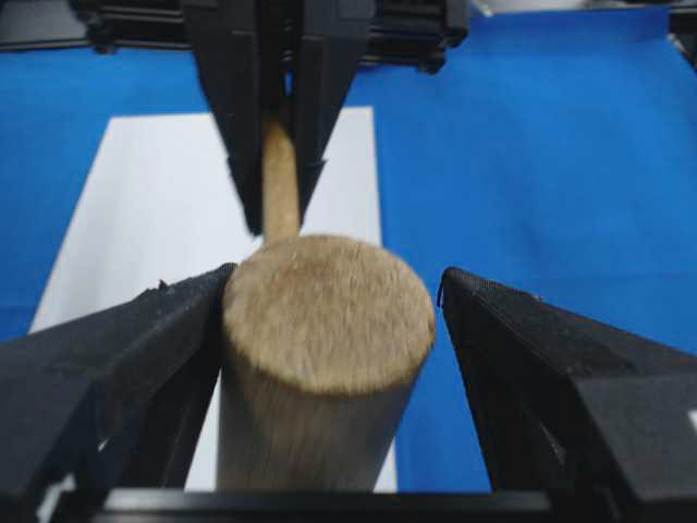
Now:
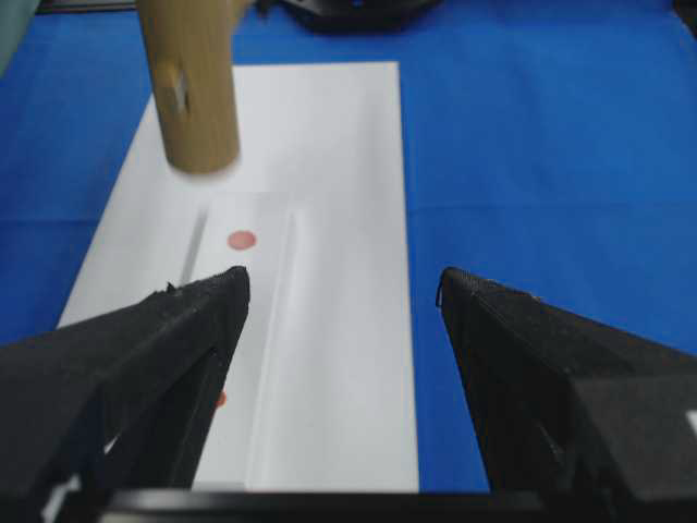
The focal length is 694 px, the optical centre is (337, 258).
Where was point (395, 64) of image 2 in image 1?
[369, 111]
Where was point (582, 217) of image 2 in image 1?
[587, 299]
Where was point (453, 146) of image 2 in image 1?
[437, 211]
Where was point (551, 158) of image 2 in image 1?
[548, 224]
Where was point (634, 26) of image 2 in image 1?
[630, 60]
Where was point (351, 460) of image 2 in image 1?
out of view
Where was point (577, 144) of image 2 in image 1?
[577, 206]
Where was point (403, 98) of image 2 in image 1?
[380, 151]
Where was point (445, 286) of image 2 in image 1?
on the gripper
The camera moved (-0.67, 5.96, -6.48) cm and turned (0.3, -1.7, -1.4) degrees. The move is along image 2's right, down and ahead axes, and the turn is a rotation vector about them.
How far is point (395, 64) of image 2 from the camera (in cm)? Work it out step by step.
Match in image 1: (369, 111)
Lens distortion: small
Without the rotation = (369, 111) rotated by (-0.3, 1.7, 1.4) degrees = (393, 116)
Disparity in y = 116 - 64 = 52 px
Pixels from centre = 116 - 258 = -142 px
Depth = (focal length · move down - pixels from centre · move ahead) / disparity = (694 · 5.96 - (-142) · (-6.48)) / 52 = (4136.24 - 920.16) / 52 = 3216.08 / 52 = 61.8 cm
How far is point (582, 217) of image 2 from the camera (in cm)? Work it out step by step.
Match in image 1: (587, 299)
Lens distortion: small
Without the rotation = (587, 299) rotated by (-0.3, 1.7, 1.4) degrees = (609, 310)
Disparity in y = 310 - 217 = 93 px
Pixels from centre = 310 - 258 = 52 px
Depth = (focal length · move down - pixels from centre · move ahead) / disparity = (694 · 5.96 - 52 · (-6.48)) / 93 = (4136.24 - (-336.96)) / 93 = 4473.2 / 93 = 48.1 cm
